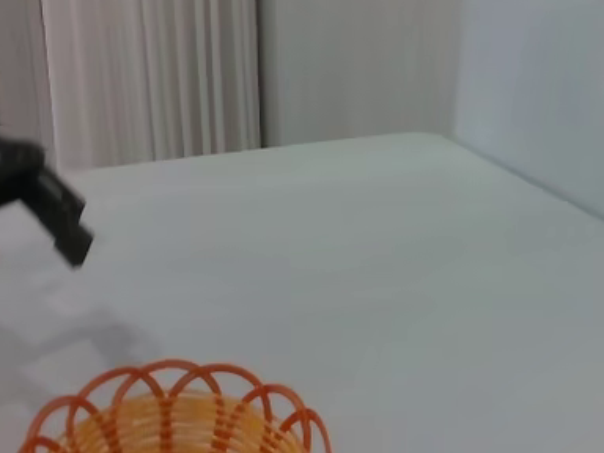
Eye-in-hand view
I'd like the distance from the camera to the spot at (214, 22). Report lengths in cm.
I'd say 142.6 centimeters.
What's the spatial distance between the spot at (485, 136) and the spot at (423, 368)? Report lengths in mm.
approx 415 millimeters
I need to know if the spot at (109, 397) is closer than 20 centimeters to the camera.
no
